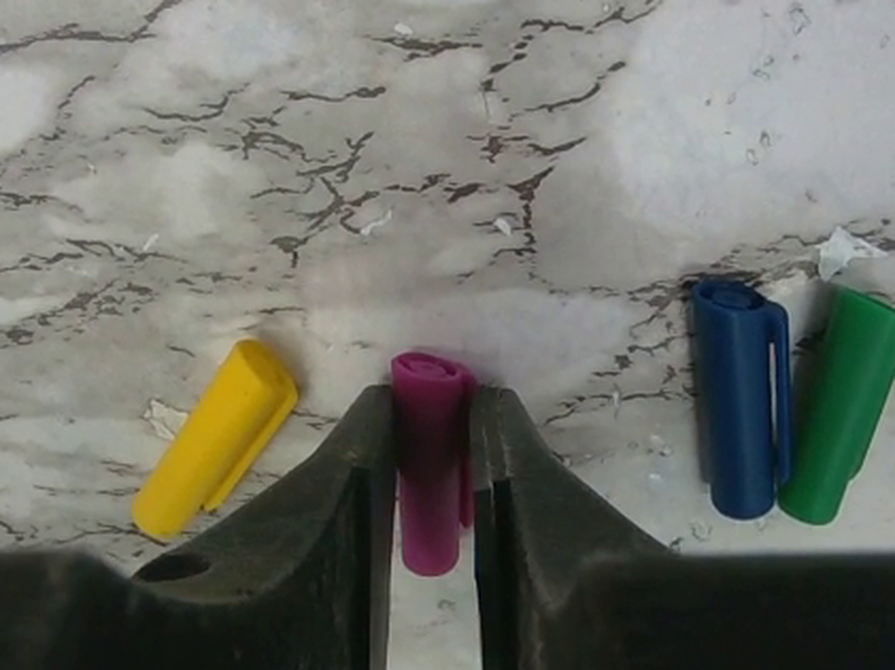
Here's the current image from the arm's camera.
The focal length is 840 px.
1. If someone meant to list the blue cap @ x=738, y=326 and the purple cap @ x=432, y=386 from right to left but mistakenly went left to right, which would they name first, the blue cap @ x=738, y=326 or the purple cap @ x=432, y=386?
The purple cap
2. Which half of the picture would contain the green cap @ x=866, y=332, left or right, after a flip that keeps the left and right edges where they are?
Right
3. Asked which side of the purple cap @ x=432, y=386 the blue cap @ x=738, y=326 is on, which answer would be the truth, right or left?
Right
